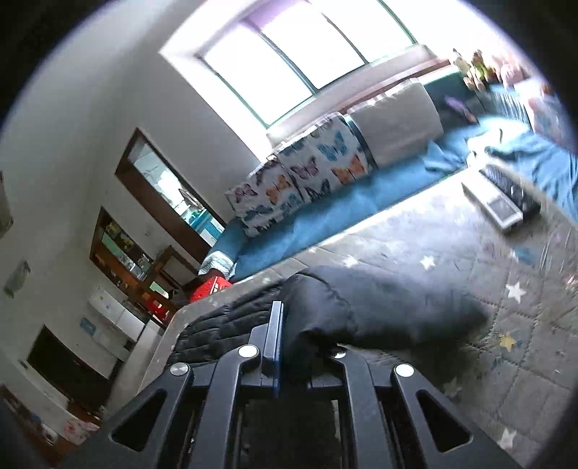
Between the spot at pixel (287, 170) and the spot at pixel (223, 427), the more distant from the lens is the spot at pixel (287, 170).
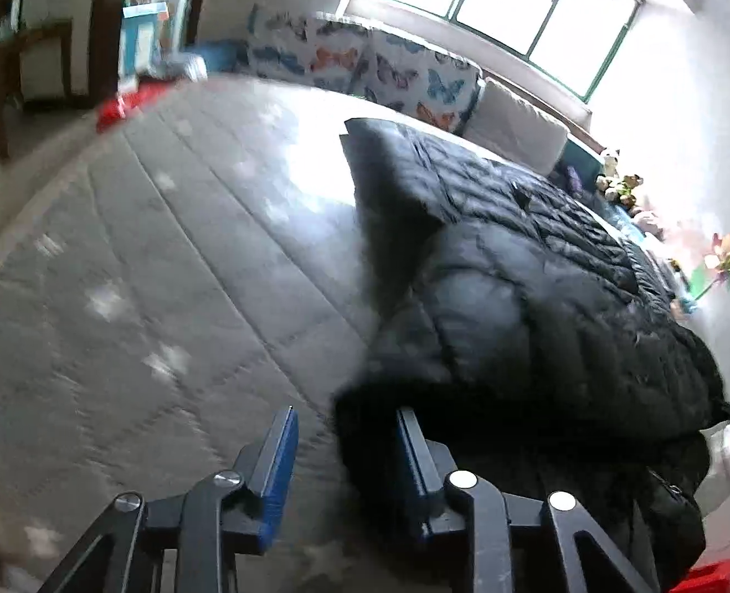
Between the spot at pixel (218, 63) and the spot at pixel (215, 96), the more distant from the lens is the spot at pixel (218, 63).
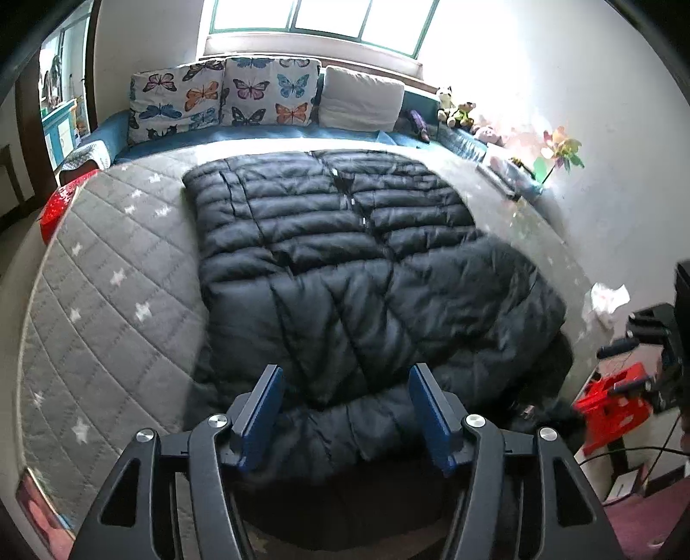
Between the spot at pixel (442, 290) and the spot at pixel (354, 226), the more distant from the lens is the spot at pixel (354, 226).
